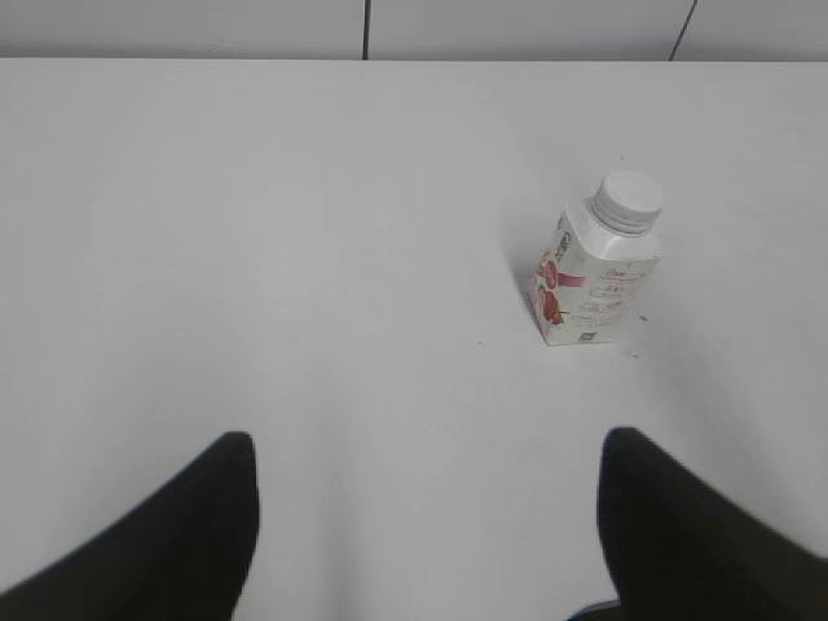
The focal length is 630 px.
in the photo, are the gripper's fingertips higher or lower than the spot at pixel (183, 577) Higher
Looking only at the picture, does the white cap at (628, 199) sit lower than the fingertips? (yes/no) No
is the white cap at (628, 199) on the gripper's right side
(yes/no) Yes
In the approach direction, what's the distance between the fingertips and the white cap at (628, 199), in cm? 24.4
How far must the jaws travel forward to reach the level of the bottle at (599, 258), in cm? 24.6
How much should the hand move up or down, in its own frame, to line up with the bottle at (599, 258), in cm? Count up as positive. -3.7
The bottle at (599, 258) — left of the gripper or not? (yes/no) No
